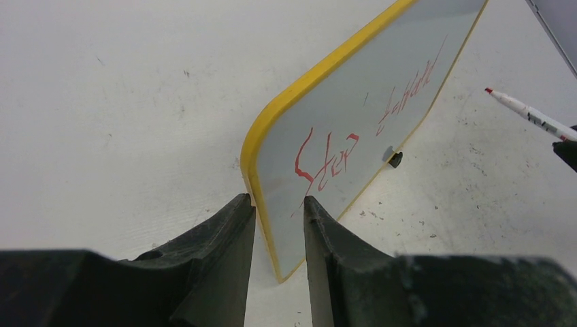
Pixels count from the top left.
[request] Poking the marker @ 563,132 so it moves away from the image's vertical centre line: left or right side?
[reply] Left.
[request] Hit the marker @ 563,132 from its right side, as seen in the image: would it move toward the picture's middle?
[reply] Yes.
